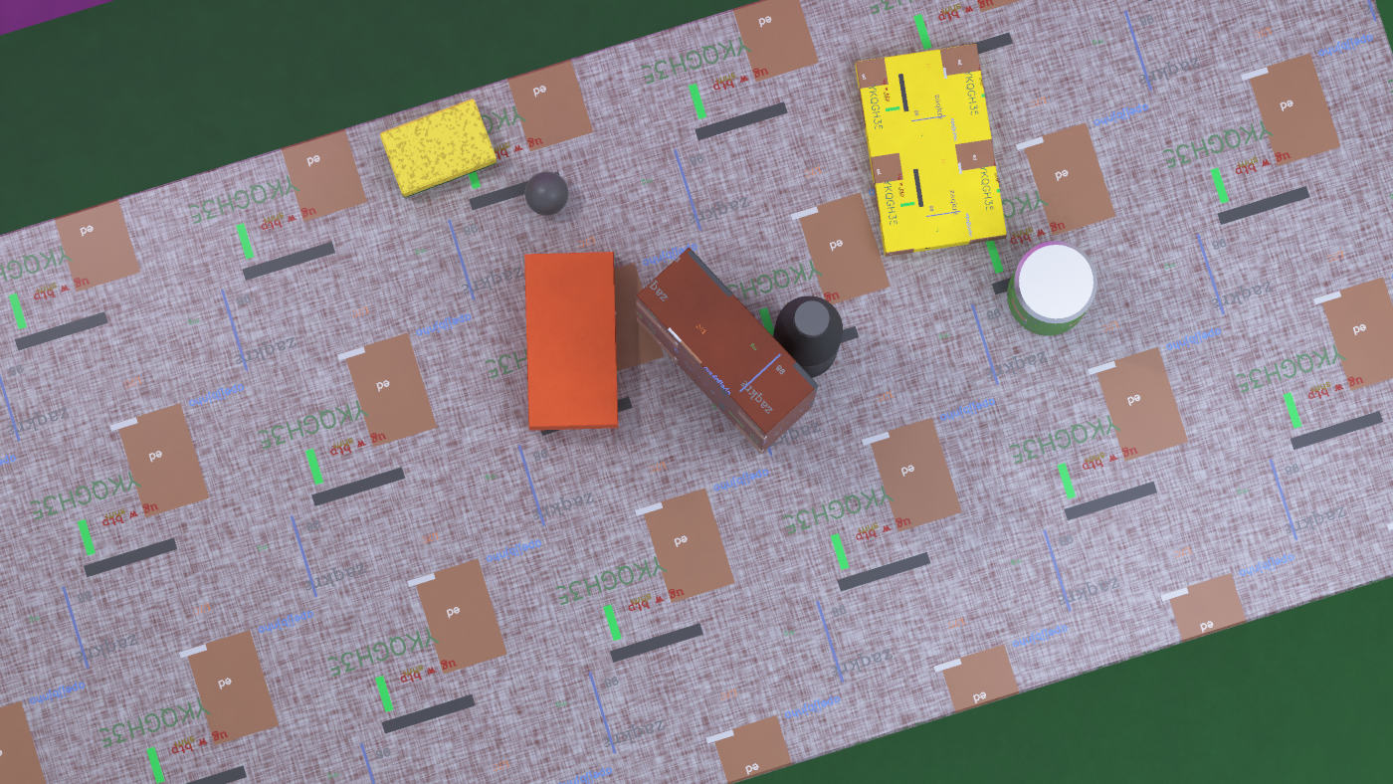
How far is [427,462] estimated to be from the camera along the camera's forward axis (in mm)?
5155

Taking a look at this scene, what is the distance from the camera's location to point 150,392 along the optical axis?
5159 millimetres

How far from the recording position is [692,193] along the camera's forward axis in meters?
5.180

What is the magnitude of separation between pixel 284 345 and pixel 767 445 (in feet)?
1.471

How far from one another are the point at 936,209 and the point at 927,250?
4.1cm

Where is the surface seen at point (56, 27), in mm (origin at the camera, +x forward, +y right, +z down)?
(6072, -681, -388)

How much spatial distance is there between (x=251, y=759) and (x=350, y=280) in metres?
0.442

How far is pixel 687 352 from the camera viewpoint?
196.15 inches

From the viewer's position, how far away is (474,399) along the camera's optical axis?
203.18 inches

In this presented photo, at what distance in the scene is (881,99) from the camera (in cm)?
516.6

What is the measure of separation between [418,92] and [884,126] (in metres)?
1.020

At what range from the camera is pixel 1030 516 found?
515.5cm

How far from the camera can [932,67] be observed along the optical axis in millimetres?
5170

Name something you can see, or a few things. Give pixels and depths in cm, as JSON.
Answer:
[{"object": "can", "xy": [1052, 288], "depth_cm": 506.4}, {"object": "box", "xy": [930, 149], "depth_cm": 516.2}]

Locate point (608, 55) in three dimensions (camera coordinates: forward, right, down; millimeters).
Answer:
(5192, -80, -306)
